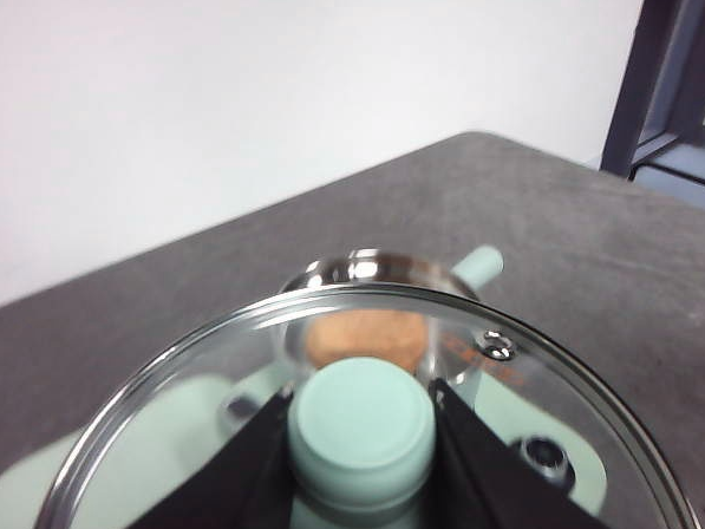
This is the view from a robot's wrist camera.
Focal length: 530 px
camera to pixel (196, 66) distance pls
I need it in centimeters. ~64.2 cm
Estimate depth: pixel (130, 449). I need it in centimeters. ~15.7 cm
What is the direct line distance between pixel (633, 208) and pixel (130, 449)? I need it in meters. ~0.817 m
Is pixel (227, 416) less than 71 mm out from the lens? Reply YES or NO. NO
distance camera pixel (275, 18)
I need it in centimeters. ~68.1 cm
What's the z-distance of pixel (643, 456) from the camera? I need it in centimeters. ~14.3 cm
